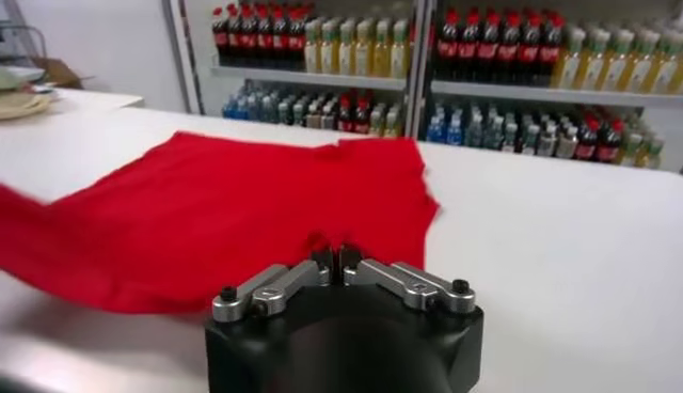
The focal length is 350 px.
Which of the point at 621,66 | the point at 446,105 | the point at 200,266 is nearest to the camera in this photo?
the point at 200,266

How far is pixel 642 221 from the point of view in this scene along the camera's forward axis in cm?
48.3

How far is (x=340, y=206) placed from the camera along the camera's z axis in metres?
0.501

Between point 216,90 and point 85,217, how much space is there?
1.524m

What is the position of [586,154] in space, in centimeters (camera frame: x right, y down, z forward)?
(92.7, -17.8, 135.1)

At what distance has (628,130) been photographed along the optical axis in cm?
130.6

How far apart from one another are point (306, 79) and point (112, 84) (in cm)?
186.9

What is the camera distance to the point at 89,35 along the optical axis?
2371 millimetres

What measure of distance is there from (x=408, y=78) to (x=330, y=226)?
100.0cm

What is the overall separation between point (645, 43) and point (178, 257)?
1519 millimetres

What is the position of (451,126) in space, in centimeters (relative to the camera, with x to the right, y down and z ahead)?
(43.4, -30.2, 144.3)

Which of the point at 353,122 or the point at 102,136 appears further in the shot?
the point at 353,122

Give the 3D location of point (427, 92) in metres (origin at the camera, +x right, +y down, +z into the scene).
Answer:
(0.309, -0.408, 1.332)

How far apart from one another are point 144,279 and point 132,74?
261.2cm

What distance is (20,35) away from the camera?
2.498 meters

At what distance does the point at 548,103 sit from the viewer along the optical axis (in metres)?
1.513

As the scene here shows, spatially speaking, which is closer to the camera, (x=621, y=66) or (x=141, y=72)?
(x=621, y=66)

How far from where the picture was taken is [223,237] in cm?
43.5

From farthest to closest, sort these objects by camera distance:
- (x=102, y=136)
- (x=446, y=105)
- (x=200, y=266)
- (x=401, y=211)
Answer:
1. (x=446, y=105)
2. (x=102, y=136)
3. (x=401, y=211)
4. (x=200, y=266)

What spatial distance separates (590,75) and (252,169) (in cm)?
127.2

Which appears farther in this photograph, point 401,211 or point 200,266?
point 401,211

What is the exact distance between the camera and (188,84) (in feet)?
7.806

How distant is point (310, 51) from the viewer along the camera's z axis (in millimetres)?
1452
